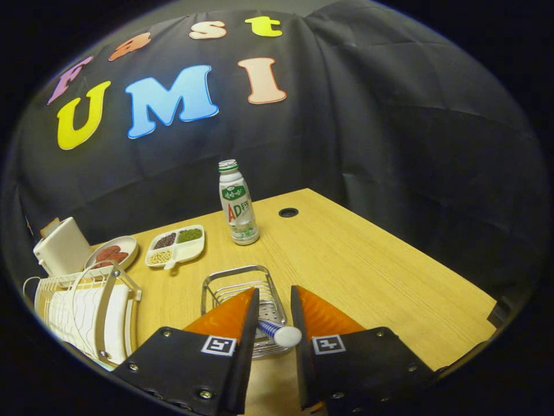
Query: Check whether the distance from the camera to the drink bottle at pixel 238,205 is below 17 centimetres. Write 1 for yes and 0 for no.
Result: 0
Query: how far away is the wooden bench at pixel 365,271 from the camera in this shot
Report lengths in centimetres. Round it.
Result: Its depth is about 26 centimetres.
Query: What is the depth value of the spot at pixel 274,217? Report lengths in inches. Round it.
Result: Maybe 20 inches.
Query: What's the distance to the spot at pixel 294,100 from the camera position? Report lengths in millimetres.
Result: I'd estimate 690 millimetres.
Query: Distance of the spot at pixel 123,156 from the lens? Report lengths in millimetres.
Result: Somewhere near 499 millimetres.
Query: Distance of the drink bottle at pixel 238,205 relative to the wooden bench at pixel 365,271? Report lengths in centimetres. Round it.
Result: That's roughly 26 centimetres.
